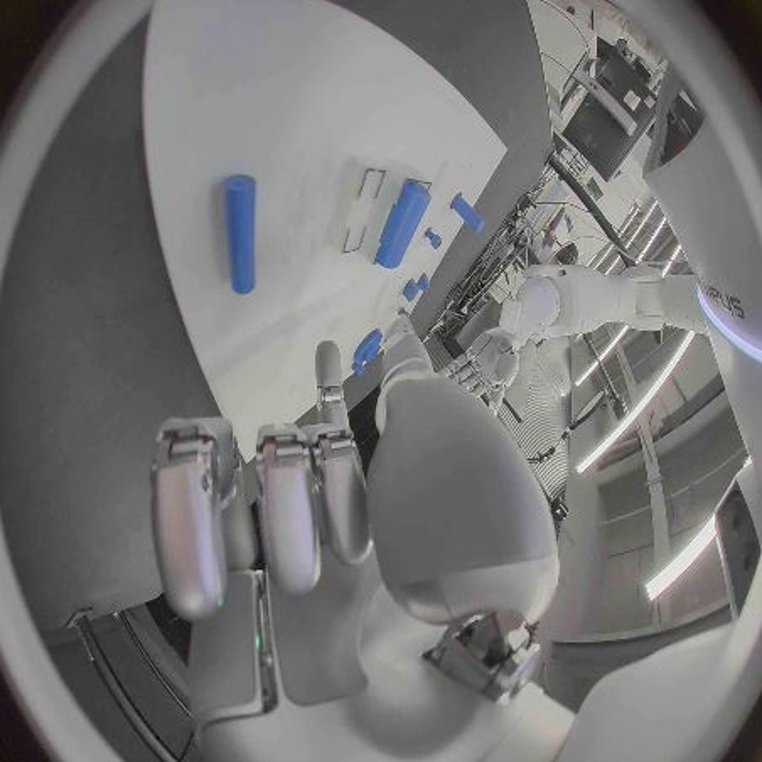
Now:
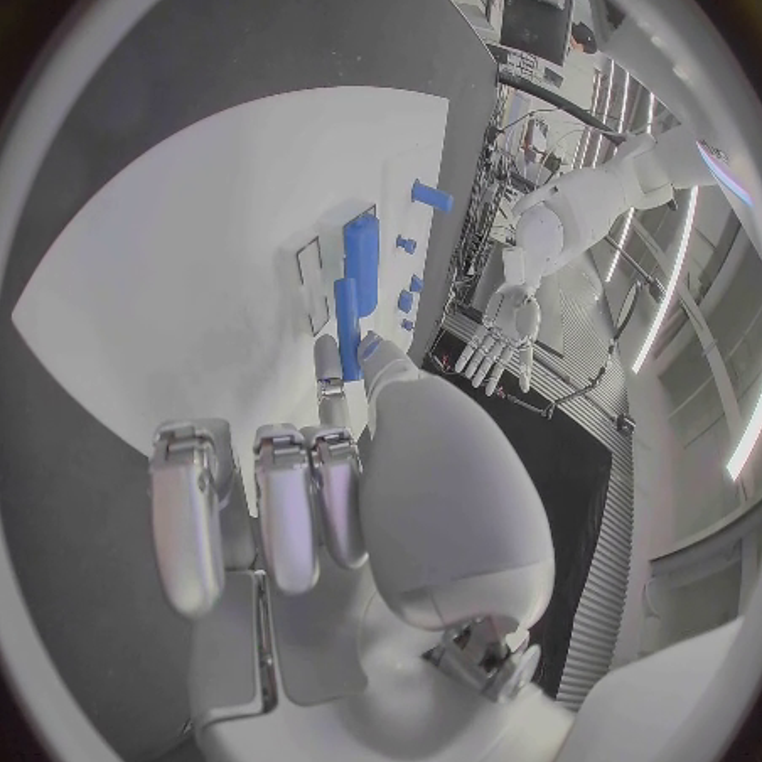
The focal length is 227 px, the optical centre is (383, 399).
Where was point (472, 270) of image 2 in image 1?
[465, 310]
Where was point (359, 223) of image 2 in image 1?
[416, 187]
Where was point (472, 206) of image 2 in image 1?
[486, 254]
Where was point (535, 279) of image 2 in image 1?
[523, 335]
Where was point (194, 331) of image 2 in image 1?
[264, 161]
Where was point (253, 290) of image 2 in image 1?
[320, 173]
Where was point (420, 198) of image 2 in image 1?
[457, 209]
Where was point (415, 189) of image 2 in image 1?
[456, 200]
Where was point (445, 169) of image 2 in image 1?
[481, 203]
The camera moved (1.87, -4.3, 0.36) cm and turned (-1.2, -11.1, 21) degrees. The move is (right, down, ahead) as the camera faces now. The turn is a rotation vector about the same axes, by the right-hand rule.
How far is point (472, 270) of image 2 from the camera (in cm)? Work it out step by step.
In image 1: (465, 310)
Lens distortion: too large to triangulate
Depth ~ 79.1 cm
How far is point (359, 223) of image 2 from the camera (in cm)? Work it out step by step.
In image 1: (416, 187)
Lens distortion: too large to triangulate
Depth ~ 13.1 cm
